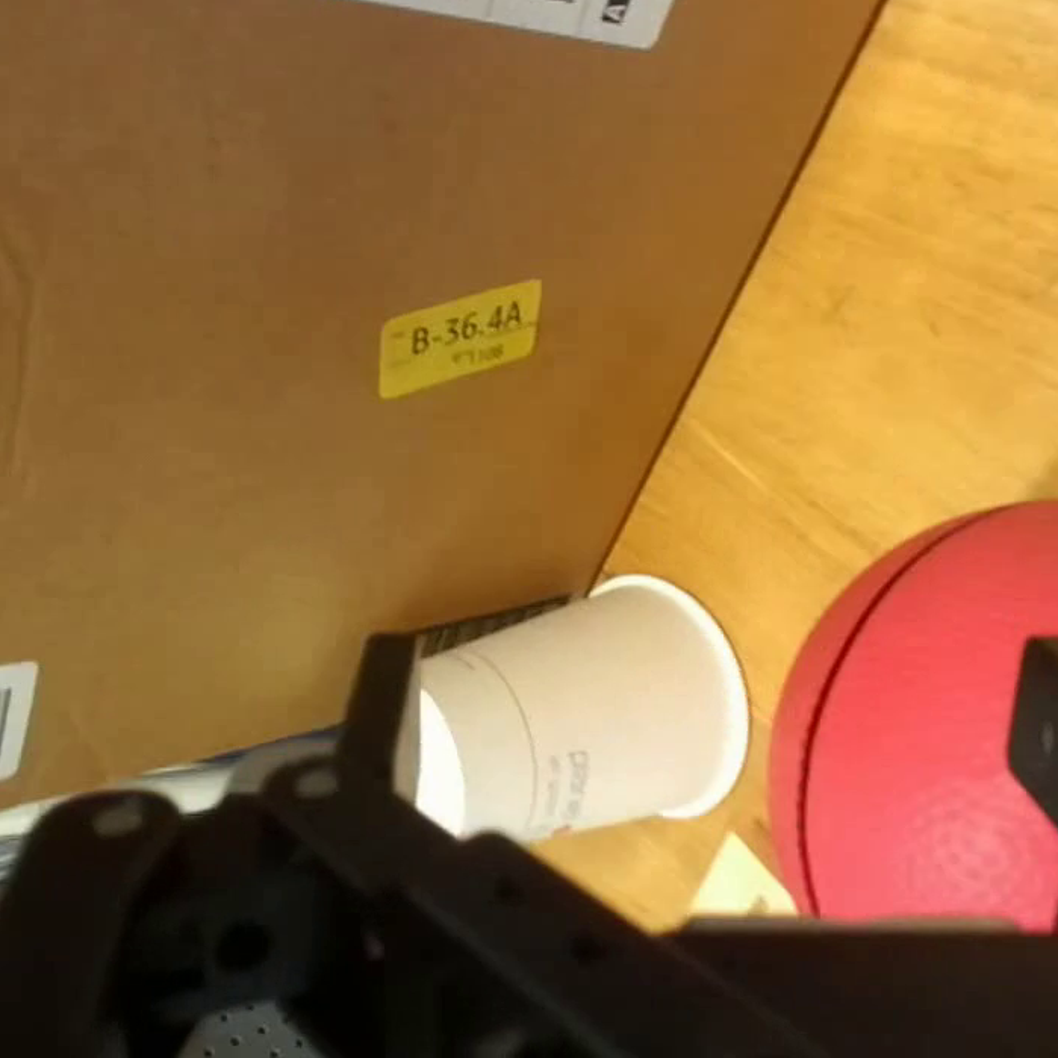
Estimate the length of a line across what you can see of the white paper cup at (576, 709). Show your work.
Real span ~ 7.2 cm
Edges: (562, 607), (594, 830)
Span in pixels = sqrt((594 - 562)**2 + (830 - 607)**2) = 225 px
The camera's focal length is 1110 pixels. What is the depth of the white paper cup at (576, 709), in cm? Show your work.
Distance = focal length * real span / span in pixels = 1110 * 7.2 / 225 = 35.5 cm
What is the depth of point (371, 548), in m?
0.33
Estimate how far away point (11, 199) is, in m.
0.20
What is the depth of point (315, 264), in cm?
24.7
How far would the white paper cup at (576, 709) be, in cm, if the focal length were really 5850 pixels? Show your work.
Distance = focal length * real span / span in pixels = 5850 * 7.2 / 225 = 187.2 cm
